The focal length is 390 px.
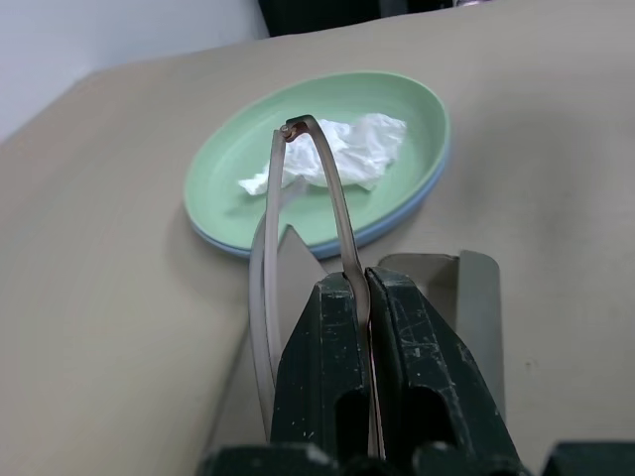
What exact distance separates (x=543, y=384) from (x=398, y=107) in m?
0.216

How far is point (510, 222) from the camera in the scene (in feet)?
0.701

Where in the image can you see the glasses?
[338,213]

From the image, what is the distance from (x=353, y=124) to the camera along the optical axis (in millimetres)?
313

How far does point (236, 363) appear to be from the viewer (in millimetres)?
197

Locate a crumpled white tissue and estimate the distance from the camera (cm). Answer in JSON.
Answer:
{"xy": [342, 157], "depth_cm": 26.8}

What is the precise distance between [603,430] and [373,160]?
7.39 inches

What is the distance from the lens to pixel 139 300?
0.252m

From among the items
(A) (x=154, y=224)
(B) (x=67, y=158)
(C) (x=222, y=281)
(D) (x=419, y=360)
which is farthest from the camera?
(B) (x=67, y=158)

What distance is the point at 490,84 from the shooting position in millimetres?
308

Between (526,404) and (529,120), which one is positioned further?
(529,120)

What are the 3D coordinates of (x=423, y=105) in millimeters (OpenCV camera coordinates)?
(74, -97, 278)

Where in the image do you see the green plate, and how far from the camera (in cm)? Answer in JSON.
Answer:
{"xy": [224, 174], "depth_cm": 31.2}

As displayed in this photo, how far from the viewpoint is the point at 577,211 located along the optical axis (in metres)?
0.207

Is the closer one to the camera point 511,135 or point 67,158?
point 511,135

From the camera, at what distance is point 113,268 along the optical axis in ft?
0.923

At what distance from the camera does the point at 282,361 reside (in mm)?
68

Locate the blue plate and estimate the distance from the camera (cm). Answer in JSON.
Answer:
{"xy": [374, 231], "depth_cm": 21.5}

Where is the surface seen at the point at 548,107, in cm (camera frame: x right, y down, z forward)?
(16.1, -9.4, 27.1)

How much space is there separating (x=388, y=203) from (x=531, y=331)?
4.28 inches

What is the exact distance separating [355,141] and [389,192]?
0.054m
